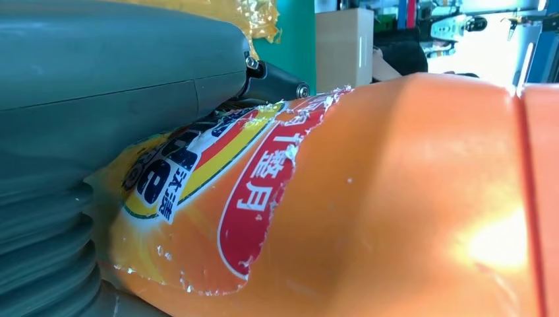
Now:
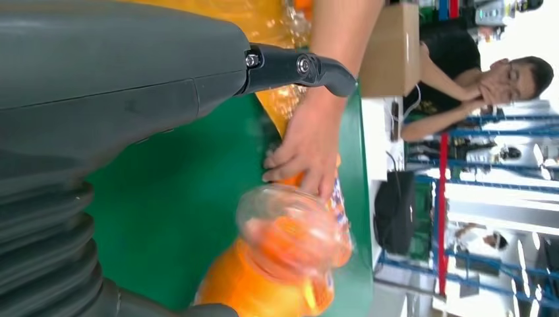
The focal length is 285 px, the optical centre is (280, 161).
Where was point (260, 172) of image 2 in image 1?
hidden
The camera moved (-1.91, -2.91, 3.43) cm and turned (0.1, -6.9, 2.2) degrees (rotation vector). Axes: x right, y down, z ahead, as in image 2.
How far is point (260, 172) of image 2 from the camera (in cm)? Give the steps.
Same point in image 1: hidden, so can't triangulate
Depth ≈ 42.9 cm
